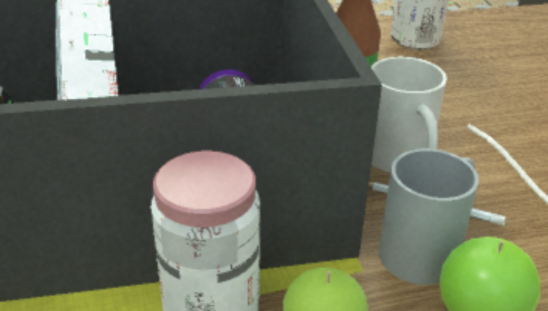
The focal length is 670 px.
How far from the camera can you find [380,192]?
648 millimetres

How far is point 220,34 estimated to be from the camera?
746 mm

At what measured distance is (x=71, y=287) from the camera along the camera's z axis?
531 mm

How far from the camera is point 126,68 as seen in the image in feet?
2.453

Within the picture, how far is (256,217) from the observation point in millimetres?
434

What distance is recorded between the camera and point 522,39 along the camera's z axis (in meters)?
0.941

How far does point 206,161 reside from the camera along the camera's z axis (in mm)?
446

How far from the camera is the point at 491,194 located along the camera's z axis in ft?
2.136
